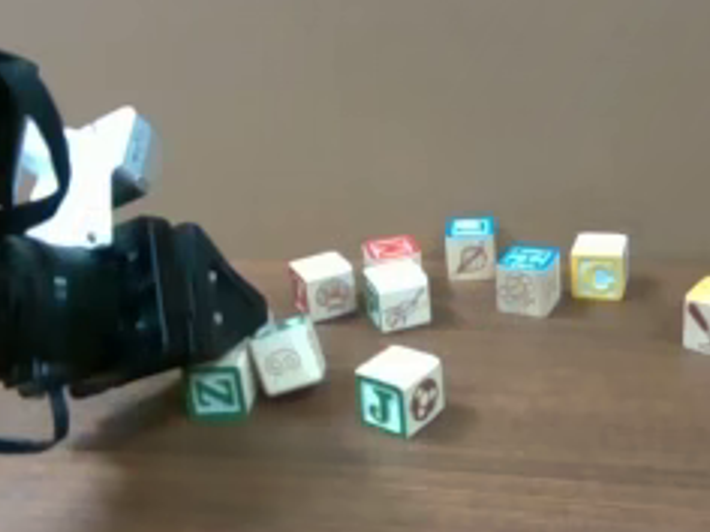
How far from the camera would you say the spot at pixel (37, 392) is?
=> 0.448 meters
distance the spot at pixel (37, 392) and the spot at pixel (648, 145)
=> 0.374 meters
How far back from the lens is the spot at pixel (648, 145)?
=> 0.587 meters
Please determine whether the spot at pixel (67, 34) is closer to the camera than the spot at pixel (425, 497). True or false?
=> False
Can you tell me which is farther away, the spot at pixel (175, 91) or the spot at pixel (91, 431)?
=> The spot at pixel (175, 91)
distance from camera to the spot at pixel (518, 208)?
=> 0.626 meters
